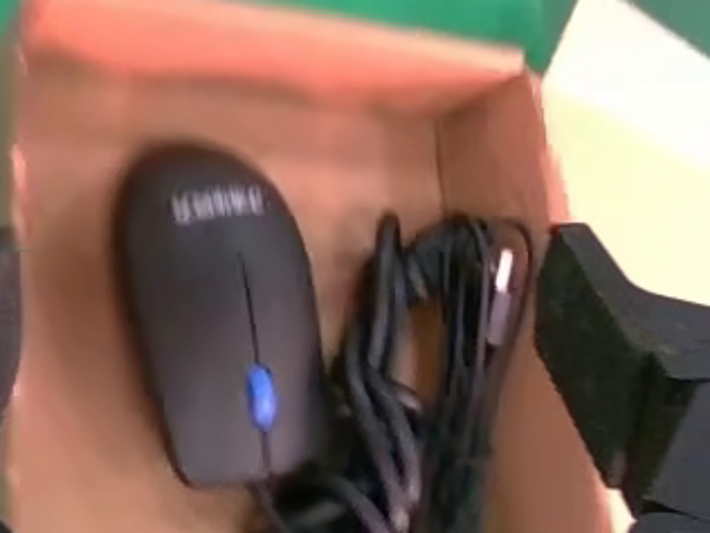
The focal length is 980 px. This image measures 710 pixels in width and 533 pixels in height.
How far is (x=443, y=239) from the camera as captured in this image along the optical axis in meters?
0.345

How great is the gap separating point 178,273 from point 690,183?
10.68 inches

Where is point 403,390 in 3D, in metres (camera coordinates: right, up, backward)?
(0.014, -0.039, -0.322)

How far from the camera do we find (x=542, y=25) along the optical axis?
0.438m

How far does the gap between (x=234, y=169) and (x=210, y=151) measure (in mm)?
11

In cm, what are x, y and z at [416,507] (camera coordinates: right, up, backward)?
(1.8, -7.4, -31.2)

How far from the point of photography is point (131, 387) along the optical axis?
292mm

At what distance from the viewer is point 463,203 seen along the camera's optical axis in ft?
1.176

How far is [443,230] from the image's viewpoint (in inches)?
13.65

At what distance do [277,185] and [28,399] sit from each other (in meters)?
0.112

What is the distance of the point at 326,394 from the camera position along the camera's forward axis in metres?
0.305

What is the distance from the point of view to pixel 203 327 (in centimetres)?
28.1

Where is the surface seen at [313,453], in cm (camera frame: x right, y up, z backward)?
(-1.4, -5.6, -29.8)

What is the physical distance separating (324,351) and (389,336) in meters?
0.022

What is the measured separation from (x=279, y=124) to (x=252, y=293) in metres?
0.080

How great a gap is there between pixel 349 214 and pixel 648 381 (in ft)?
0.756

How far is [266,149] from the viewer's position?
0.337 meters

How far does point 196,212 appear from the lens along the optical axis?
0.933ft
